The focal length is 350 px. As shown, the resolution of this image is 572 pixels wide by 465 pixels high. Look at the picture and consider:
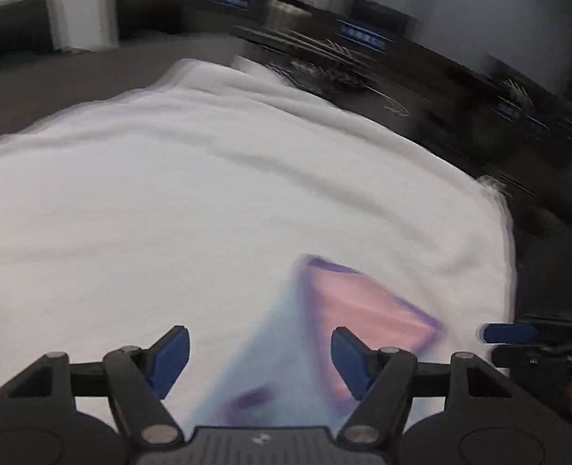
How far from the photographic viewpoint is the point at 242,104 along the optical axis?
0.581 m

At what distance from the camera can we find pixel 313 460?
49mm

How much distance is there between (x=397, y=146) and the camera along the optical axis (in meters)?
0.619

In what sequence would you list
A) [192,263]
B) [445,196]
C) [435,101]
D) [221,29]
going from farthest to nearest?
[221,29]
[435,101]
[445,196]
[192,263]

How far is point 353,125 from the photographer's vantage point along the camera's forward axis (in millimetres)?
623

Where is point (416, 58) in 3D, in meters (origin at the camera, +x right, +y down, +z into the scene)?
(0.849, -1.117, 1.904)

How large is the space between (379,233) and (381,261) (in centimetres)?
4.9

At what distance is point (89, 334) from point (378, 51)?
230.8 cm

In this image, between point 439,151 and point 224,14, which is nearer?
point 439,151

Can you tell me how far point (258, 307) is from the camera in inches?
10.70

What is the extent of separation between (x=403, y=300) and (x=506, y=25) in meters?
3.919

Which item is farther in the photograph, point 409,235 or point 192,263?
point 409,235

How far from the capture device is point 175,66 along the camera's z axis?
734 millimetres

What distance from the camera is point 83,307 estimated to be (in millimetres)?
227

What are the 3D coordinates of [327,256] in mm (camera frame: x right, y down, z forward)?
(41, 23, 345)

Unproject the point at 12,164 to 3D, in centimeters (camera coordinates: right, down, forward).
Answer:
(-33.6, -9.2, 32.4)

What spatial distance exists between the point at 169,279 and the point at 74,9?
101.18 inches

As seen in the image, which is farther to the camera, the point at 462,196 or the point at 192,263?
the point at 462,196

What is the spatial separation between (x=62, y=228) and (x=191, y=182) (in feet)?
0.507

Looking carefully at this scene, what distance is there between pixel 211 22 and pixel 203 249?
7.687ft

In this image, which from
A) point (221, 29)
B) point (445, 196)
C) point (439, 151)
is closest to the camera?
point (445, 196)

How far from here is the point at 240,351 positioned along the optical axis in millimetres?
236

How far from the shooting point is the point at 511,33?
2610 millimetres
